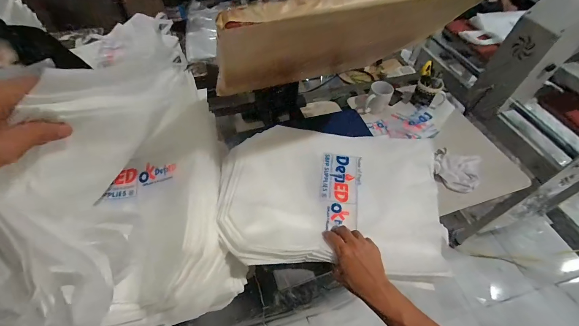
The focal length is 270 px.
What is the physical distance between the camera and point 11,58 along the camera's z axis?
0.661 metres

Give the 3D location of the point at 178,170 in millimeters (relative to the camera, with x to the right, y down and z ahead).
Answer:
(-221, 15, 533)

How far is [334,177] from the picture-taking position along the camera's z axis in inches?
25.14

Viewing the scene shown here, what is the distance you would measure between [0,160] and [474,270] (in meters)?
1.834

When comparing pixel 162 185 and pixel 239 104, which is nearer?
pixel 162 185

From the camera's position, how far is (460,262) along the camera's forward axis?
4.762ft

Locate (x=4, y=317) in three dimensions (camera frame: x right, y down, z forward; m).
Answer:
(-0.271, 0.147, 0.254)

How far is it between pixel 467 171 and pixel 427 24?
0.879 metres

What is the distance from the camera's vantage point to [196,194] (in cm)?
49.9

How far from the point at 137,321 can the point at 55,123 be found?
1.211ft

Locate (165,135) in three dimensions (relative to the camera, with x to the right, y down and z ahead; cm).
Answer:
(-25.7, -5.7, 55.4)

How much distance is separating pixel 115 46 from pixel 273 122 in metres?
0.742

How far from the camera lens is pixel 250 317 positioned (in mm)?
1158

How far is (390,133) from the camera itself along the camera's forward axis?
93.9 cm

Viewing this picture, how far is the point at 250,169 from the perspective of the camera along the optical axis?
616mm

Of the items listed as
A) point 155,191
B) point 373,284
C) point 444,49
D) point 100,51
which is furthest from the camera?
point 444,49

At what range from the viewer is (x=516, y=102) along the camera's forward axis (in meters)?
1.013

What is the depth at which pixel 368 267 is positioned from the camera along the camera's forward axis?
45.8 centimetres

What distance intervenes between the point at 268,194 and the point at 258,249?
12.8 centimetres

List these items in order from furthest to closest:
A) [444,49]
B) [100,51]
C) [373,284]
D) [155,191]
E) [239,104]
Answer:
[444,49], [100,51], [239,104], [155,191], [373,284]

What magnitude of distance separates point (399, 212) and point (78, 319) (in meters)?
0.563

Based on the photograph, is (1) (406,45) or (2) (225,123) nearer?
(2) (225,123)

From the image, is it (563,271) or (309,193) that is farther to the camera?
(563,271)
